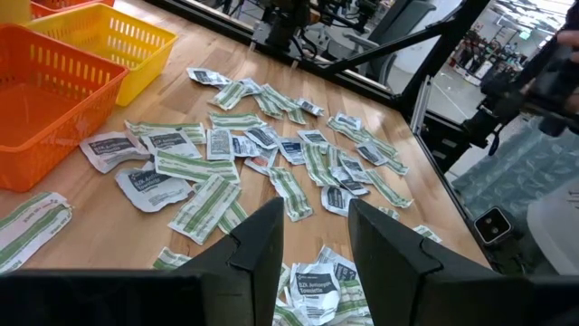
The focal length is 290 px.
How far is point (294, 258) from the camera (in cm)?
28.2
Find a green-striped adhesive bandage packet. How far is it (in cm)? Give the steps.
Position in the image: (195, 220)
Opposite edges: (192, 198), (220, 219)
Size in the image = sqrt((220 - 192)^2 + (219 - 198)^2) = 35 px
True size ≈ 3.4 cm
Depth = focal length * true size / size in the image = 290 * 3.4 / 35 = 28.2 cm
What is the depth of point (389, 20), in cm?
254.9
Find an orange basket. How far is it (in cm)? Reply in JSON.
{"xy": [59, 81], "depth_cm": 31.0}
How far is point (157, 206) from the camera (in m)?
0.264
